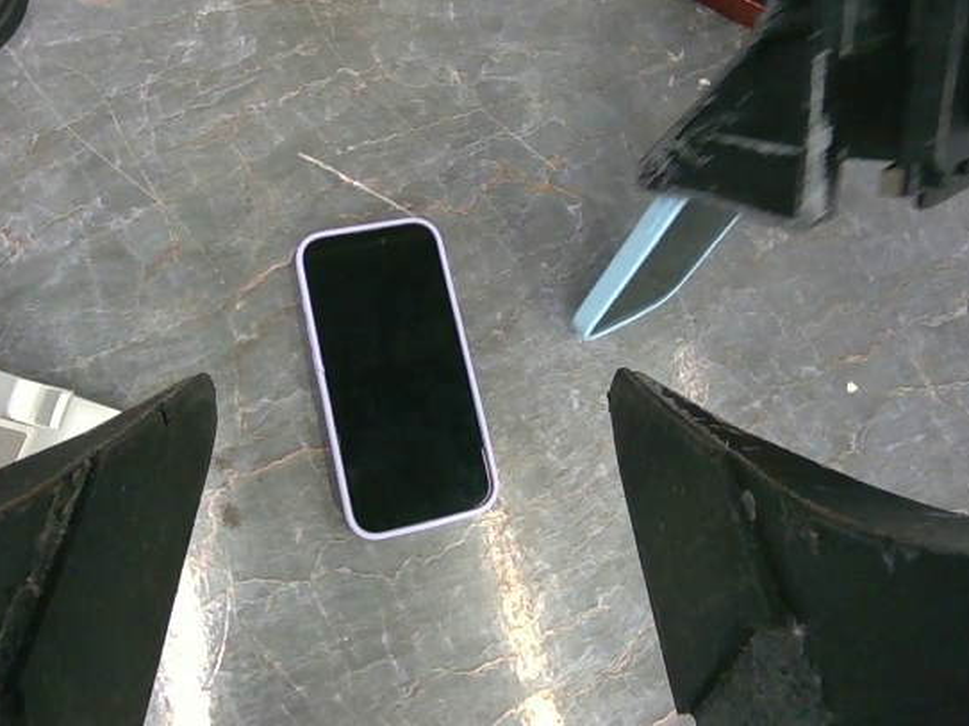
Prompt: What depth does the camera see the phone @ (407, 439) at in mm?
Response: about 335 mm

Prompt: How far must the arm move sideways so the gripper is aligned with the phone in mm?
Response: 4 mm left

